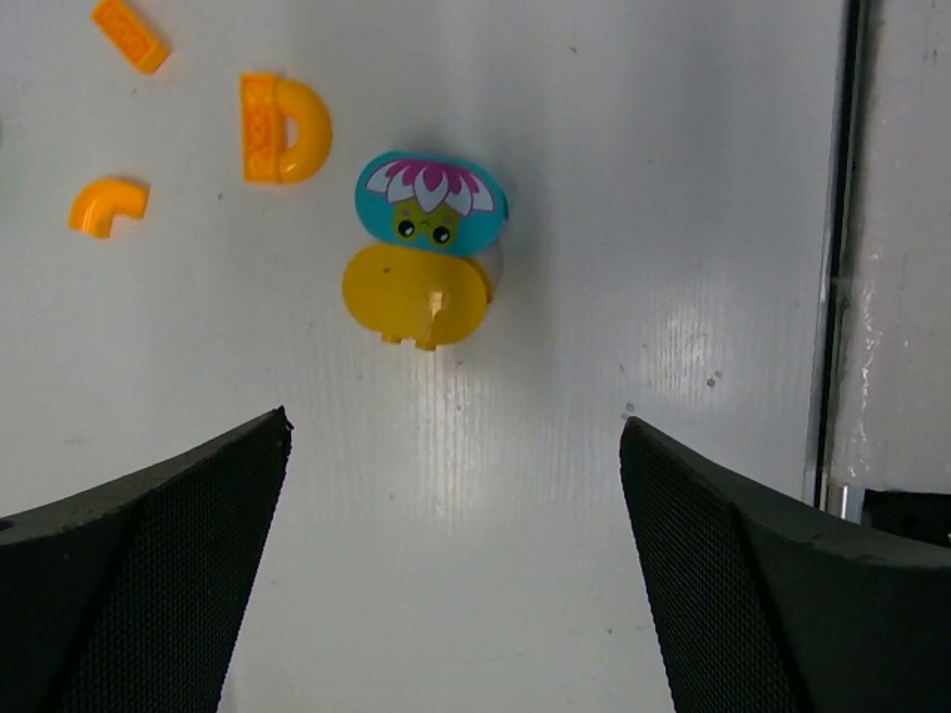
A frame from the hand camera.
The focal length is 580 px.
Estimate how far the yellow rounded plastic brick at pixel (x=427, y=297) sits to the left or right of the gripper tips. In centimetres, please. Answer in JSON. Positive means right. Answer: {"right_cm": -1.5}
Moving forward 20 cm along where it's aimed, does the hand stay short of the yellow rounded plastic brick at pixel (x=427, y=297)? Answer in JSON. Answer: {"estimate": false}
